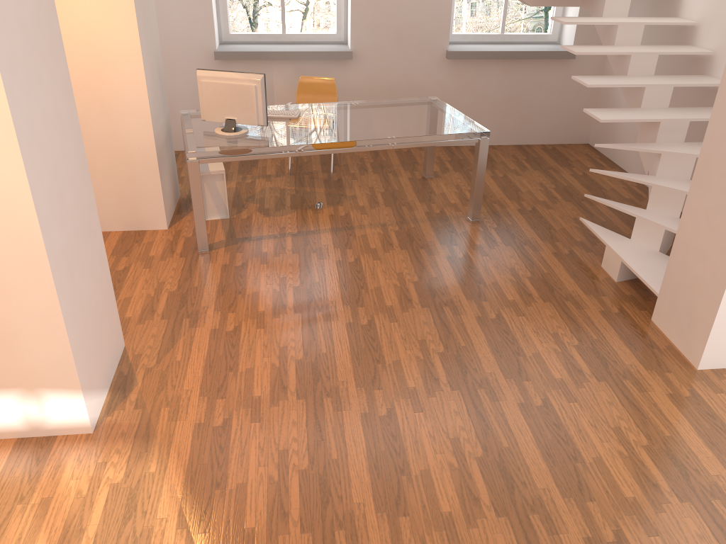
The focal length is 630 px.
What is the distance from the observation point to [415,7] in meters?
6.10

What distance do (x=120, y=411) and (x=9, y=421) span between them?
476mm

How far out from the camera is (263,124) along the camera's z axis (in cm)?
457

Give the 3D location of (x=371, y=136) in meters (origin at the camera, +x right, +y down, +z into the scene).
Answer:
(0.06, -0.99, 4.59)

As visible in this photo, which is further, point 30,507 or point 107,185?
point 107,185

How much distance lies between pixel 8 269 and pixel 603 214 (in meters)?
4.44

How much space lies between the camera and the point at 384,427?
9.91ft

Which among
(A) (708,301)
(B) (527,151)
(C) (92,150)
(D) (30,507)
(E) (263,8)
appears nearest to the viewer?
(D) (30,507)

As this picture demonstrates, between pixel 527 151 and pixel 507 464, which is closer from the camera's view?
pixel 507 464

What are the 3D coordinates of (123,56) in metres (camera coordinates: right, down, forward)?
(-1.61, -1.46, 4.24)

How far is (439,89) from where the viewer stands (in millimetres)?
6516

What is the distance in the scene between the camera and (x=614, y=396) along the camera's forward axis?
3.25 meters

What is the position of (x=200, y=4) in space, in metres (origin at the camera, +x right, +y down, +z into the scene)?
(-1.51, -2.50, 5.87)

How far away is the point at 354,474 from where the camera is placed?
276 cm

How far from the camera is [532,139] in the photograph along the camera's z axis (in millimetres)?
6904

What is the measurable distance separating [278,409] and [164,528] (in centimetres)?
79

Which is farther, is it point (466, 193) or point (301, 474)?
point (466, 193)

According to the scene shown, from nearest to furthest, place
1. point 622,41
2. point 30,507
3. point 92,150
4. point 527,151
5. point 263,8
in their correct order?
1. point 30,507
2. point 92,150
3. point 622,41
4. point 527,151
5. point 263,8

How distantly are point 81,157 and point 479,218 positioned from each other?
314 cm

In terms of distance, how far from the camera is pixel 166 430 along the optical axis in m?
2.98

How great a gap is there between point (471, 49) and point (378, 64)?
3.15 feet

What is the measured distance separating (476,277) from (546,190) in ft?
6.06

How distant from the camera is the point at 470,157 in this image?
21.3 ft
